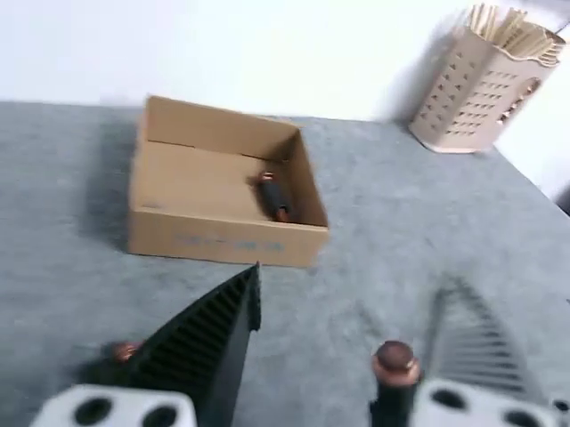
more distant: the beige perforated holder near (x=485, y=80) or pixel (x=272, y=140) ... beige perforated holder near (x=485, y=80)
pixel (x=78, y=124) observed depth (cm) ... 39.5
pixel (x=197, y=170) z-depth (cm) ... 39.8
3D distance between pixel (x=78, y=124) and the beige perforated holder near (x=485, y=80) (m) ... 0.488
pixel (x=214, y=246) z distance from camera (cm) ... 31.6
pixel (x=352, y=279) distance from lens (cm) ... 36.3
